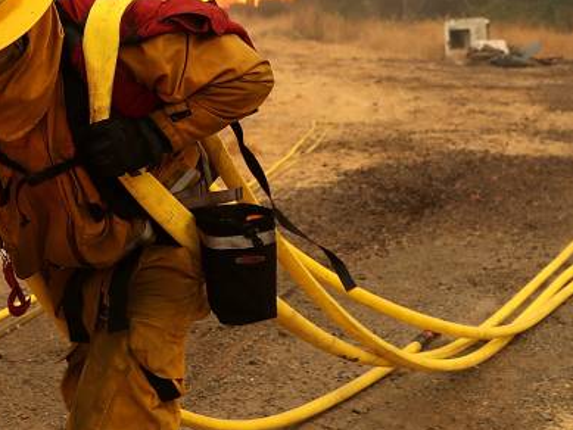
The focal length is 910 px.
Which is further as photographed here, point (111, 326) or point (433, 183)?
point (433, 183)

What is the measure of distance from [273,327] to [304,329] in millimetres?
1489

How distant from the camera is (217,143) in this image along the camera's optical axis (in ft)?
8.87

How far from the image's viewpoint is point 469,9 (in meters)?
23.2

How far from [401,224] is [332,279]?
2819 millimetres

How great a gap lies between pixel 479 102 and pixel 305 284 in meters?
9.21

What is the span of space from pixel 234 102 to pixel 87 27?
410 mm

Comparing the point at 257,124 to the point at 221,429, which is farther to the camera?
the point at 257,124

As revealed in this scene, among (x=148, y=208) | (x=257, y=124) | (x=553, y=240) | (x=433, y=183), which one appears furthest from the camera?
(x=257, y=124)

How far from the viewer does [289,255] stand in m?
2.89

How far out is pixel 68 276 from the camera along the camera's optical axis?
2520 mm

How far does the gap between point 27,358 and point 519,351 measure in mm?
2217

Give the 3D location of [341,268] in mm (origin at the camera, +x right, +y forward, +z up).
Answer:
(156, 2763, -156)

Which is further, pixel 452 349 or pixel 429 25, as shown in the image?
pixel 429 25

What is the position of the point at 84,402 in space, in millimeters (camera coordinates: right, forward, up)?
(-510, 2292, -473)

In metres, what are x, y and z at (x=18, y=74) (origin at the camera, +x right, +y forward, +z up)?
(-0.63, 2.06, 0.33)

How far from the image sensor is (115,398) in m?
2.27

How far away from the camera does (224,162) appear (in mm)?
2732

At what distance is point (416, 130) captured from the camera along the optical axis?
961 cm

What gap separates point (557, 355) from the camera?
4.29 m

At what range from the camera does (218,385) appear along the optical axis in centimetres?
390

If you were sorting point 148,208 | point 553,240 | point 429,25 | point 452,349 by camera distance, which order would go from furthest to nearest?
point 429,25, point 553,240, point 452,349, point 148,208

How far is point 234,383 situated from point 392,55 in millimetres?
15233
